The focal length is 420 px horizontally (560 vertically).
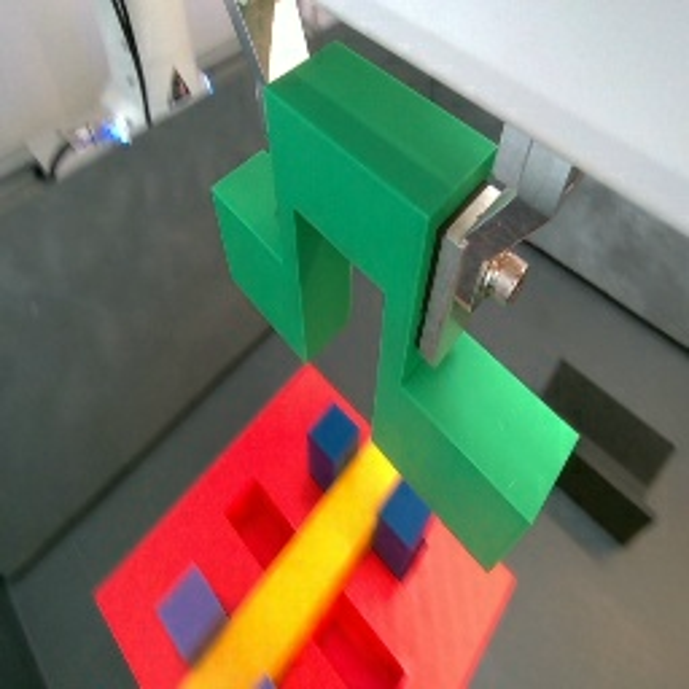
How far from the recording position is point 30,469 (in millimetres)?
373

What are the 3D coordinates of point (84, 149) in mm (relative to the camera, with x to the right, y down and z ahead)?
(-363, -214, 601)

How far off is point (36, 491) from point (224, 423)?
0.17 meters

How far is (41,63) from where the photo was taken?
2.248 ft

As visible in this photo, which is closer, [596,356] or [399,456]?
[399,456]

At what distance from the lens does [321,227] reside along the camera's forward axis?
14.8 cm

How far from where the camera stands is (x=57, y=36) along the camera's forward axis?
26.96 inches

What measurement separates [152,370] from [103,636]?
183 millimetres

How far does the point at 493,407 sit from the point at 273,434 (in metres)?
0.26

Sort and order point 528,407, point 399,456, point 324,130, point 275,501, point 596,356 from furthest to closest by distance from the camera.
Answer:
1. point 596,356
2. point 275,501
3. point 399,456
4. point 528,407
5. point 324,130

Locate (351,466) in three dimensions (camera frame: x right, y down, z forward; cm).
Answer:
(1.2, 7.2, 33.9)

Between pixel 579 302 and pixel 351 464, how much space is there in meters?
0.38

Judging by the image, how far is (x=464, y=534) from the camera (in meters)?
0.17

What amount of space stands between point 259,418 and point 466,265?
0.991 ft

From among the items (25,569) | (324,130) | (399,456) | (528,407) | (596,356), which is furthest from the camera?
(596,356)

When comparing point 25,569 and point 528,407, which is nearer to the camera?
point 528,407

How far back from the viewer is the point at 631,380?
0.48 meters

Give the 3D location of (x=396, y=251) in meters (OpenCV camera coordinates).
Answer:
(0.018, -0.021, 0.123)

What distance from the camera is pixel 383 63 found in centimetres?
59.9

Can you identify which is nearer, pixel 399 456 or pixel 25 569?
pixel 399 456

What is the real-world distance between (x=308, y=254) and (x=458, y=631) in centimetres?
24.9

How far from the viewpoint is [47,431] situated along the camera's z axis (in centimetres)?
38.0

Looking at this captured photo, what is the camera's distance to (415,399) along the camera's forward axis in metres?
0.15
